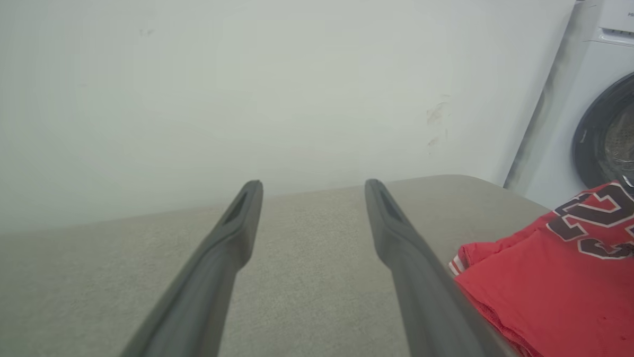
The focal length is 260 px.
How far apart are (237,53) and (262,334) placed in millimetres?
480

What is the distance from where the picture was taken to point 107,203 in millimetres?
520

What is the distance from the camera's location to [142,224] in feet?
1.19

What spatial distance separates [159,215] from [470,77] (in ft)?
2.90

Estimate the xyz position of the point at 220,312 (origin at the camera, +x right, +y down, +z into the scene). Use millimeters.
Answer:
(-24, 34, 68)

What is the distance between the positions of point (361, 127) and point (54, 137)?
0.63 meters

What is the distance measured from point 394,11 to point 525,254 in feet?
1.88

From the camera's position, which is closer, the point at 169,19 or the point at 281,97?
the point at 169,19

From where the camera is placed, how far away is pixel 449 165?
0.90 meters

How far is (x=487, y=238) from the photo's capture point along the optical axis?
0.37 m

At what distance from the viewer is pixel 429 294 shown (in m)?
0.06

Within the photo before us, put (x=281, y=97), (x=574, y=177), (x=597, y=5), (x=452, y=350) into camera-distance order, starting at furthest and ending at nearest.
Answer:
(x=574, y=177) > (x=597, y=5) > (x=281, y=97) > (x=452, y=350)

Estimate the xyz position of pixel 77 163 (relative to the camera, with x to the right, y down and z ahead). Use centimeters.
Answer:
(-43.9, -2.7, 47.4)

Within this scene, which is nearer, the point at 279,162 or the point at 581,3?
the point at 279,162

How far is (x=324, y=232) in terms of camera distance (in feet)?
1.19

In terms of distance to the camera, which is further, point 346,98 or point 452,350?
point 346,98

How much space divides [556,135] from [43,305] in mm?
1304

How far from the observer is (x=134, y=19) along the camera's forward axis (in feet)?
1.38

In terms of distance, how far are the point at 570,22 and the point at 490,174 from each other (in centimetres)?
58.4

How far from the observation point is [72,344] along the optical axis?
0.665 ft

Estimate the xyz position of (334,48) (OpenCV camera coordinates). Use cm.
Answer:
(4.1, -29.6, 57.2)

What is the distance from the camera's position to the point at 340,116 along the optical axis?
0.65 meters

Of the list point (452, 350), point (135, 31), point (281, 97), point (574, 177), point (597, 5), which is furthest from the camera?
point (574, 177)
